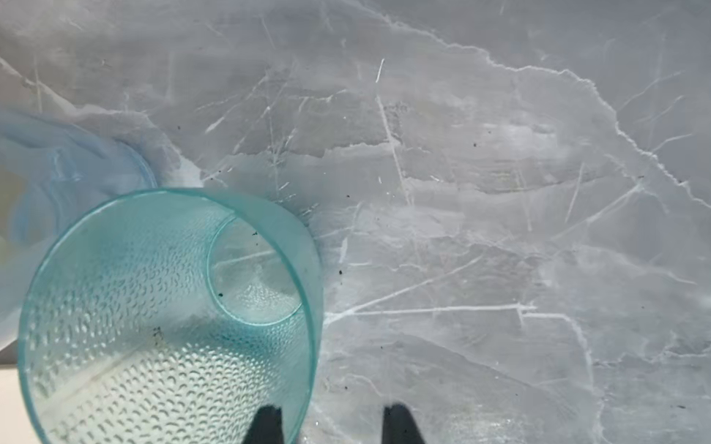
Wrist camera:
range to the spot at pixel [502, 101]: 9.2 in
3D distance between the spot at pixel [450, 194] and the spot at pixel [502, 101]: 1.9 in
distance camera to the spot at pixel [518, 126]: 9.2 in
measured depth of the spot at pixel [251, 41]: 9.2 in
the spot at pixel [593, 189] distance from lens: 9.3 in
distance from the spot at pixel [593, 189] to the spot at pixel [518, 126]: 1.8 in
